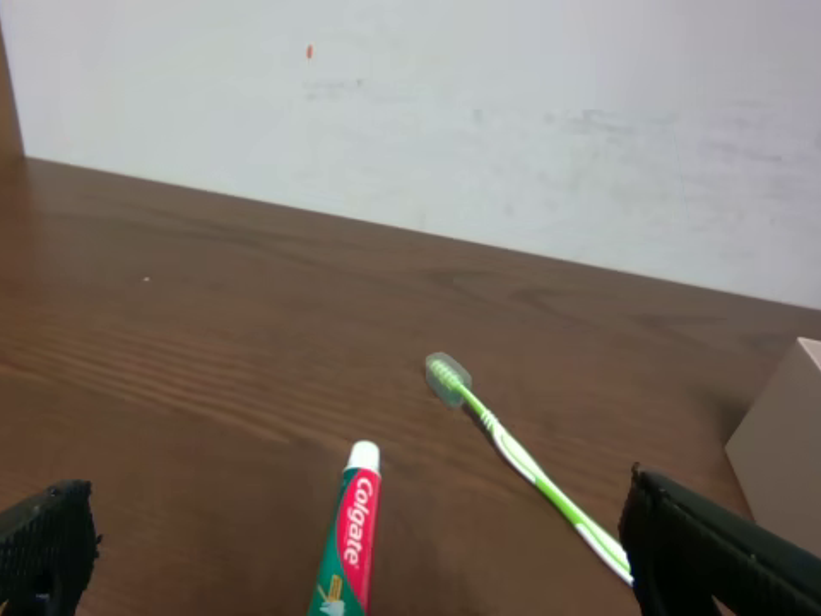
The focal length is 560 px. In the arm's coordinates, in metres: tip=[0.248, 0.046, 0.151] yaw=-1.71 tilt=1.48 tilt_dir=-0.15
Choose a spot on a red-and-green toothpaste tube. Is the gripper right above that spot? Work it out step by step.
Red-and-green toothpaste tube: at (341, 575)
Going straight down, the gripper lands: below the image
Offset right in the image ≈ 0.018 m
Offset up in the image ≈ 0.082 m
Image right, in the arm's axes = (cos(yaw), sin(yaw)) = (cos(-1.71), sin(-1.71)) = (-0.139, -0.990)
Image up, in the arm's axes = (-sin(yaw), cos(yaw)) = (0.990, -0.139)
Move = offset right × image right + offset up × image up = 0.018 × (-0.139, -0.990) + 0.082 × (0.990, -0.139) = (0.079, -0.029) m
Goal = tip + move = (0.248, 0.046) + (0.079, -0.029) = (0.327, 0.017) m
Length of the move = √(0.079² + (-0.029)²) = 0.084 m
Lined up (within 0.02 m)? 0.084 ≥ 0.02, so no
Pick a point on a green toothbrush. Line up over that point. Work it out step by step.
Green toothbrush: at (448, 377)
Going straight down, the gripper lands: below the image
Offset right in the image ≈ 0.087 m
Offset up in the image ≈ 0.226 m
Image right, in the arm's axes = (cos(yaw), sin(yaw)) = (cos(-1.71), sin(-1.71)) = (-0.139, -0.990)
Image up, in the arm's axes = (-sin(yaw), cos(yaw)) = (0.990, -0.139)
Move = offset right × image right + offset up × image up = 0.087 × (-0.139, -0.990) + 0.226 × (0.990, -0.139) = (0.212, -0.118) m
Goal = tip + move = (0.248, 0.046) + (0.212, -0.118) = (0.460, -0.072) m
Length of the move = √(0.212² + (-0.118)²) = 0.243 m
Lined up already (within 0.02 m)? 0.243 ≥ 0.02, so no
